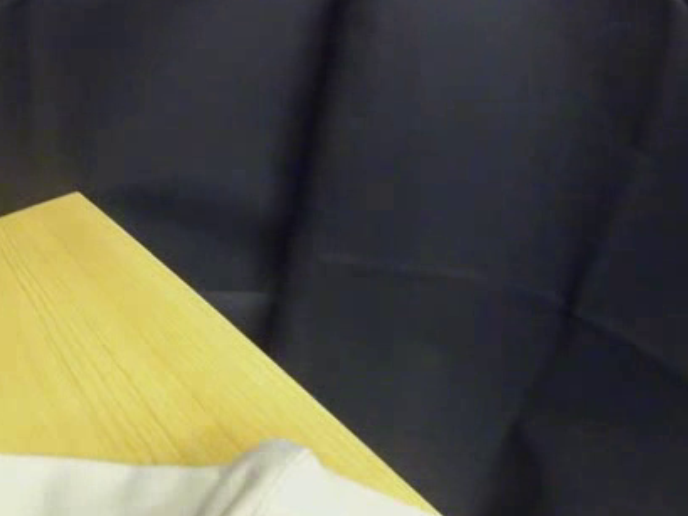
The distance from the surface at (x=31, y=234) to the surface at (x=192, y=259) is 197 millimeters.
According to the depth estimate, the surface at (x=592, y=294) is 528 millimeters from the camera.
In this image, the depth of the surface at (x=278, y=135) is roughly 540 millimeters.
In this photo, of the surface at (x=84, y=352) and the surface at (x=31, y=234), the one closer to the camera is the surface at (x=84, y=352).
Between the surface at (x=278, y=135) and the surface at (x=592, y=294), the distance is 365 millimeters.
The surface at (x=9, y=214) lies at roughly 422 millimeters from the camera.
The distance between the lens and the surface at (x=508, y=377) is 601 millimeters.
